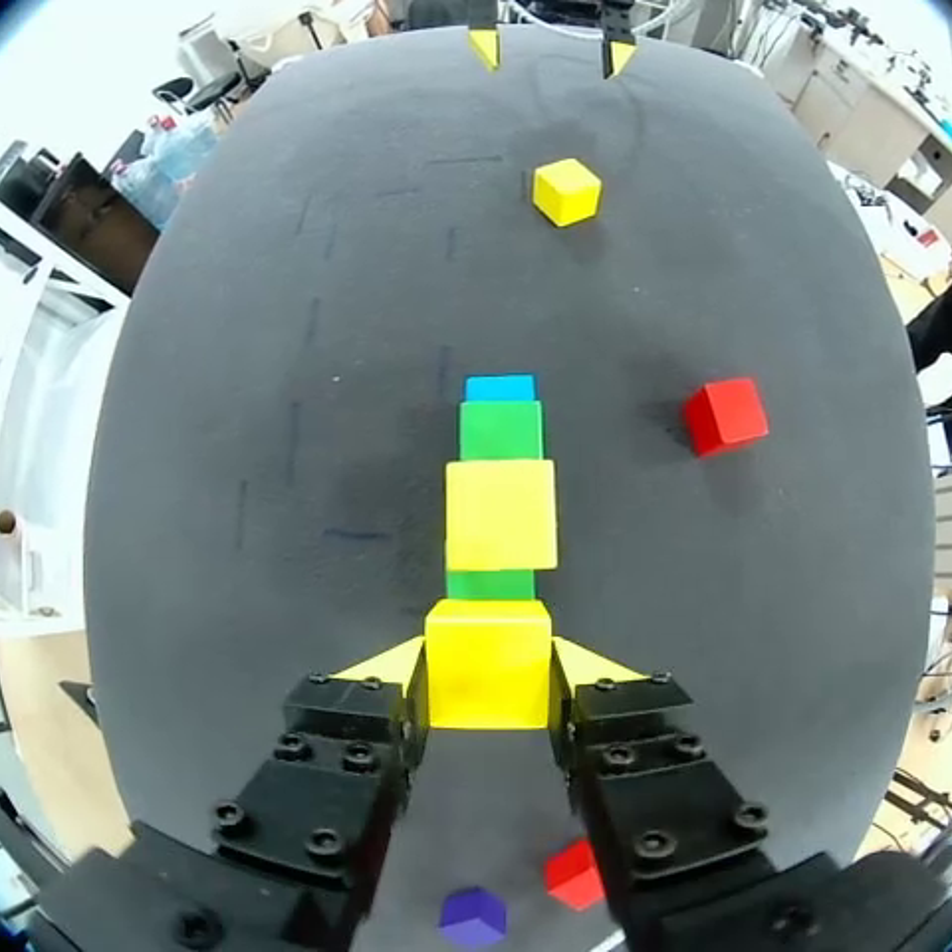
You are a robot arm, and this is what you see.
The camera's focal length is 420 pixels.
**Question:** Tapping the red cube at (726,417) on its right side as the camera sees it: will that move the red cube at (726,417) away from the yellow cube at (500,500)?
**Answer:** no

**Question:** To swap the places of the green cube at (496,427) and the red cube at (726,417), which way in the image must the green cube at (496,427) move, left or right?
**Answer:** right

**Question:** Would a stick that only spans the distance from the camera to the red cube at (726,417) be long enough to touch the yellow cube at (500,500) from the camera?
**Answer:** yes

